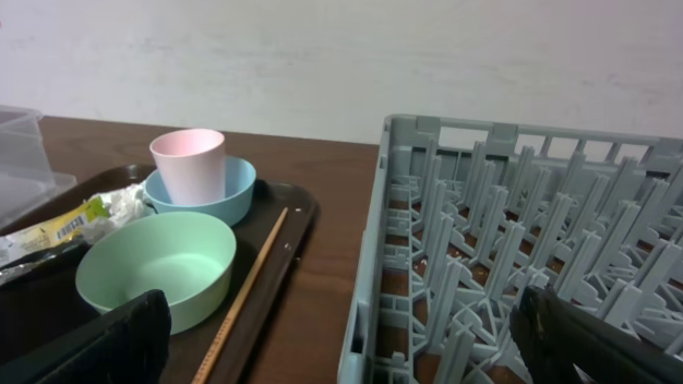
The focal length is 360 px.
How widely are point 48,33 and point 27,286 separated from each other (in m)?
0.527

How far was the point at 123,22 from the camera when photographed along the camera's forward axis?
1.895 feet

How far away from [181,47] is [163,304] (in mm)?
604

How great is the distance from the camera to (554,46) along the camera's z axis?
1.631 feet

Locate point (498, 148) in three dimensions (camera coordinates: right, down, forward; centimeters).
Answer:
(19.1, -5.3, 43.4)

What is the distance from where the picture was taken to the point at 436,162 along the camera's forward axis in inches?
17.22

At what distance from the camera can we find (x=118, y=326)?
0.240 ft

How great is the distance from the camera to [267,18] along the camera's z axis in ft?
1.776

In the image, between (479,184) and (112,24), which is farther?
(112,24)

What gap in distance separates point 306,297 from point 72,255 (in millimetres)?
220

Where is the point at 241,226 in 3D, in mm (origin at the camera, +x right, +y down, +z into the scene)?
(-112, 39, 395)

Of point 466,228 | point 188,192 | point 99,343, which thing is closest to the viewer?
point 99,343

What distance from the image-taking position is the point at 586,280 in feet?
1.081

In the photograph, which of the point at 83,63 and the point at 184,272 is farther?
the point at 83,63

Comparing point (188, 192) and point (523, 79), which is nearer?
point (188, 192)

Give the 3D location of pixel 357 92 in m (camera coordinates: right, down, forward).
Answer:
(0.026, -0.162, 0.573)

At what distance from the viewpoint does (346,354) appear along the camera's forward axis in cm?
16.0

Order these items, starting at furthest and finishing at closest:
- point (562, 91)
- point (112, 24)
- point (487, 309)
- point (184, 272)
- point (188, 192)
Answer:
point (112, 24) > point (562, 91) > point (188, 192) > point (184, 272) > point (487, 309)

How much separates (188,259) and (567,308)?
12.83 inches

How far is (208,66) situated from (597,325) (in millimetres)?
635

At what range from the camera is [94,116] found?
2.217 feet

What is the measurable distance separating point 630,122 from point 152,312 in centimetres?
66.4

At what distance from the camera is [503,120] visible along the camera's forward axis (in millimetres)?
556
